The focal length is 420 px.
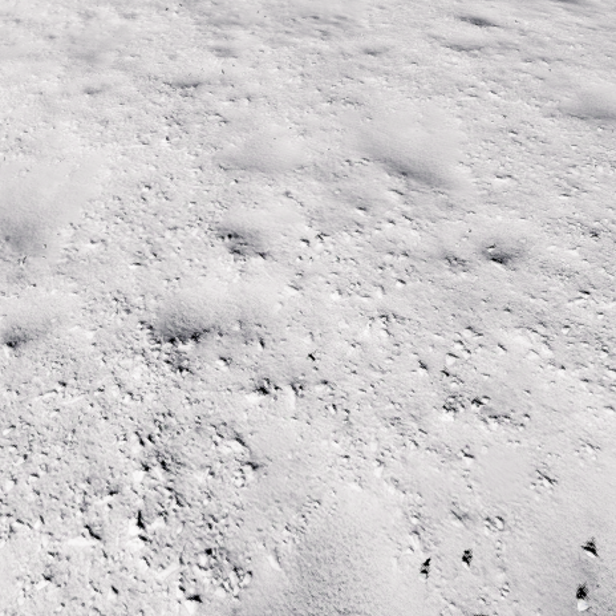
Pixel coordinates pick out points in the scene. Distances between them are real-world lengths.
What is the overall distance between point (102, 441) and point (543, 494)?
283 cm

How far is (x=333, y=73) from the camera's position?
19.2 ft

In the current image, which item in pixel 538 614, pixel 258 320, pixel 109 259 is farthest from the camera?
pixel 109 259

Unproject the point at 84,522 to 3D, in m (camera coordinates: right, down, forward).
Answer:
(-1.40, 1.33, 2.63)

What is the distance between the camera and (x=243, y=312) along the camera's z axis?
350cm

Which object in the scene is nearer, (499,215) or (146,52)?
(499,215)

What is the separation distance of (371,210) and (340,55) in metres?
3.46

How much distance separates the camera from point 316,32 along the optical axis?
22.0 feet

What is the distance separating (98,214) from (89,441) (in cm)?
243

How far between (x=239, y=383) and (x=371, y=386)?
952mm

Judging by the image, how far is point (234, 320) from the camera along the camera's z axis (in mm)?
3454

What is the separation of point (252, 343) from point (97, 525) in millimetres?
1545

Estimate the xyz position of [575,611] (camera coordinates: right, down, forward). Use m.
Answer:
(1.37, 1.55, 2.38)

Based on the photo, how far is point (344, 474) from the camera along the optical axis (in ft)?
9.09

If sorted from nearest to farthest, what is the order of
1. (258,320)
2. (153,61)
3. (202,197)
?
(258,320)
(202,197)
(153,61)

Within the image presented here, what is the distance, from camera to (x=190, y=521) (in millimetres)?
2631

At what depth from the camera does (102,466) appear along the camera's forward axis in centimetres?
282

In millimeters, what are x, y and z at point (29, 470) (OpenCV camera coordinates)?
(-1885, 1091, 2816)

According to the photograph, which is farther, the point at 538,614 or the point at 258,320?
the point at 258,320

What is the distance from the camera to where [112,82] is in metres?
5.92

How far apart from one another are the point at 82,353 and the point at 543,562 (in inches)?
132

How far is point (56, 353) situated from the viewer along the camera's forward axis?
10.9 ft

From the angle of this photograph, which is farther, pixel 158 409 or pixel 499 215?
pixel 499 215
